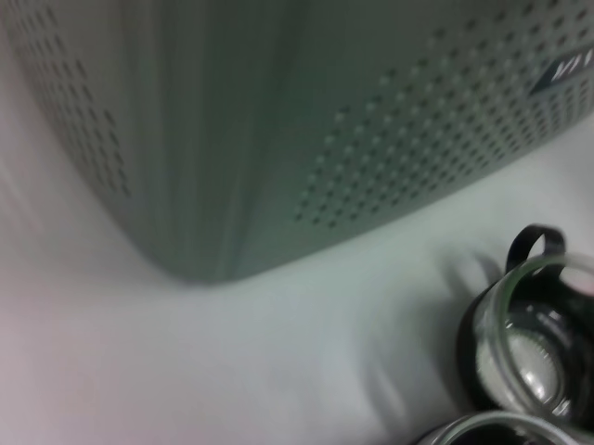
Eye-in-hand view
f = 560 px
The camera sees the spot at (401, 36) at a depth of 5.3 inches.
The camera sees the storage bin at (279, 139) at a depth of 5.9 inches.
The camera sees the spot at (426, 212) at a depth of 10.9 inches.
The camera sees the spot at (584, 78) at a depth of 8.8 inches.
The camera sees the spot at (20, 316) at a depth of 8.6 inches.
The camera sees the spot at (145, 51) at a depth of 4.8 inches.
